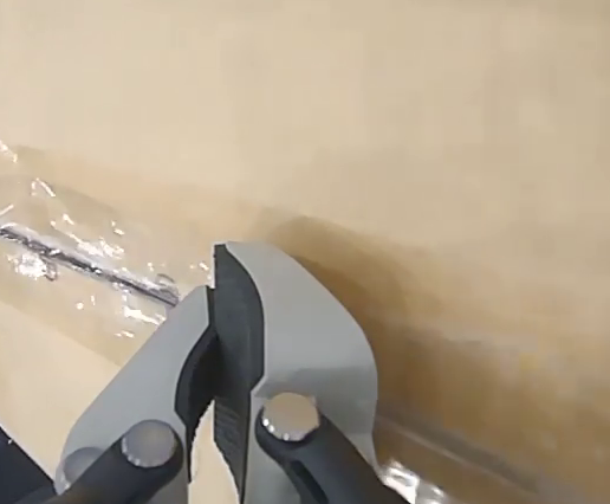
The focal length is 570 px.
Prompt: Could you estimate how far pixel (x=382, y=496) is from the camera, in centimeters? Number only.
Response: 7.6

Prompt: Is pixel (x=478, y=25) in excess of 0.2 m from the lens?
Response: no

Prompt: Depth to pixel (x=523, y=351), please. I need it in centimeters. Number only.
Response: 9.4

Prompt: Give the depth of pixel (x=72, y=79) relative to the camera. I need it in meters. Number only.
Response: 0.148

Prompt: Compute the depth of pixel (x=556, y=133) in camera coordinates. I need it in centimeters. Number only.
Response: 8.1

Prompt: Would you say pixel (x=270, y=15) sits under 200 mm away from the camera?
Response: yes

